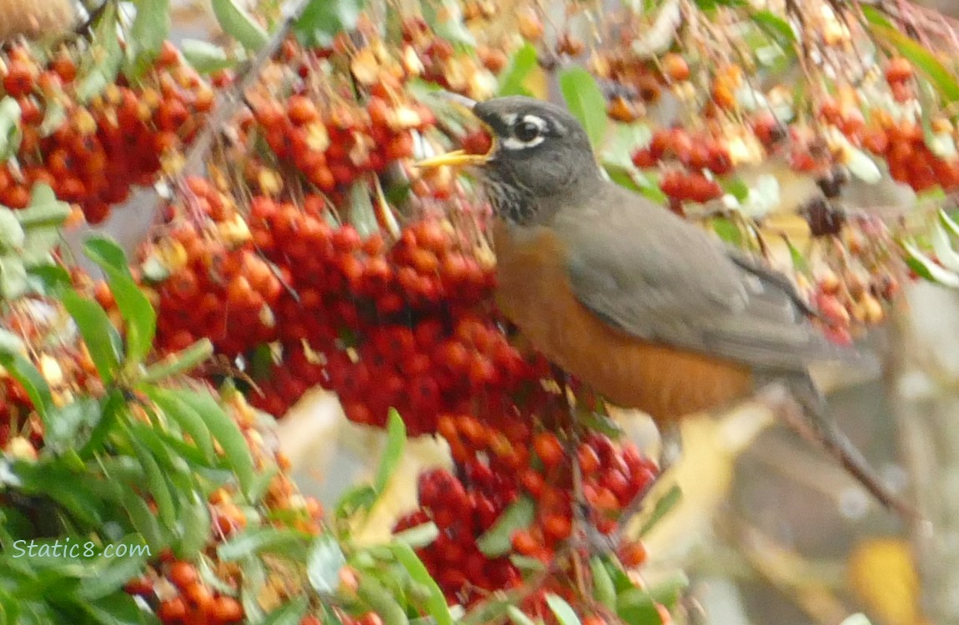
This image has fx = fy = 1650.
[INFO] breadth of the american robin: 7.2 cm.
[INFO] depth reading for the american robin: 62.8 cm.
